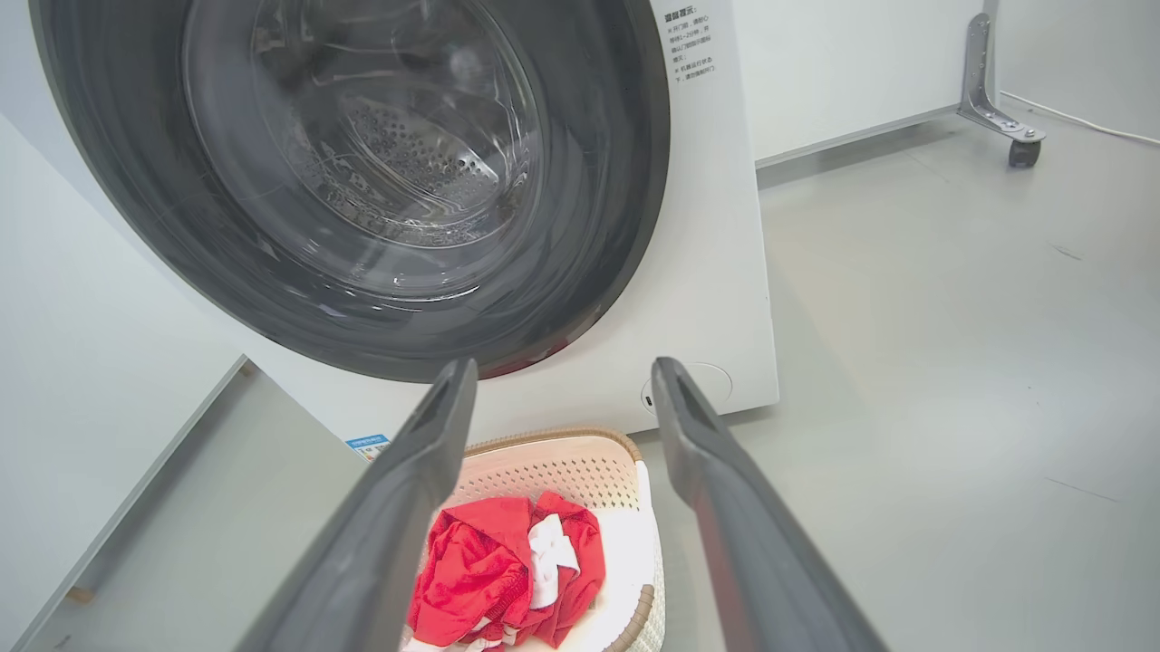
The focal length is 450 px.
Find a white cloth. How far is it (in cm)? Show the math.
Position in the image: (554, 553)
Opposite edges: (553, 513), (555, 601)
Size in pixels = sqrt((555 - 553)^2 + (601 - 513)^2) = 88 px
Real size: about 8.9 cm
Depth = focal length * real size / size in pixels = 450 * 8.9 / 88 = 45.5 cm
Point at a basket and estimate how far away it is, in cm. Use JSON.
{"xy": [582, 463], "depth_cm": 51.2}
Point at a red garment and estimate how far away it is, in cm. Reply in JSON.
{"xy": [473, 585], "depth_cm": 44.3}
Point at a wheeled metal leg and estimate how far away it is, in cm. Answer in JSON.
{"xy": [976, 110], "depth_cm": 83.5}
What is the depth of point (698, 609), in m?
0.450
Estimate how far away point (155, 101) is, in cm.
33.5
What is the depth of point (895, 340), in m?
0.598
